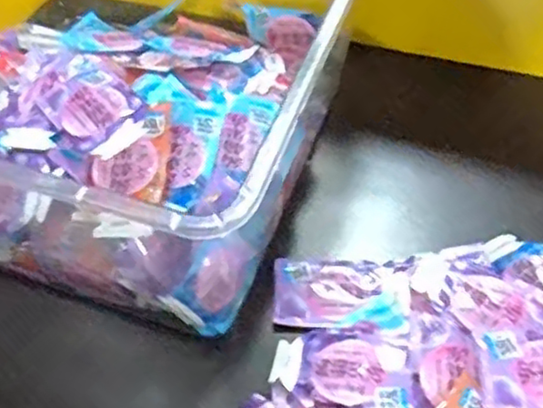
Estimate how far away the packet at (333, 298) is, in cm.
40.3
